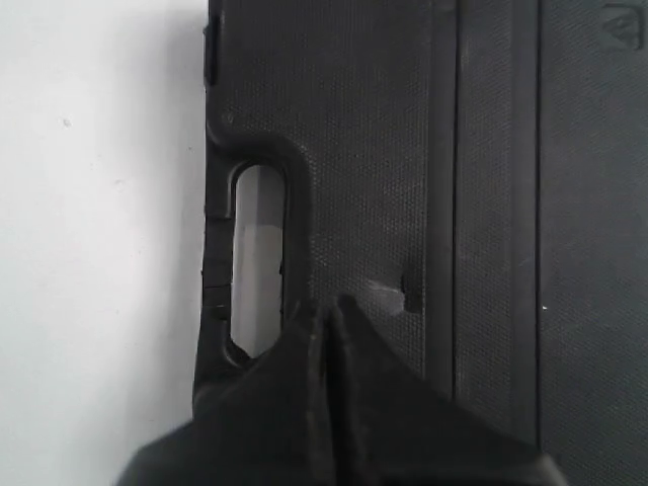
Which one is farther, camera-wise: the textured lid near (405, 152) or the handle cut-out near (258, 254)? handle cut-out
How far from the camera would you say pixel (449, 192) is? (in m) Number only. 0.228
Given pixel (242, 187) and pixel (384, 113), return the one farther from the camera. pixel (242, 187)
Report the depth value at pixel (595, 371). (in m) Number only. 0.234
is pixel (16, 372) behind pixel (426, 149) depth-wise yes
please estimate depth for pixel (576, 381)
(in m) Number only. 0.233
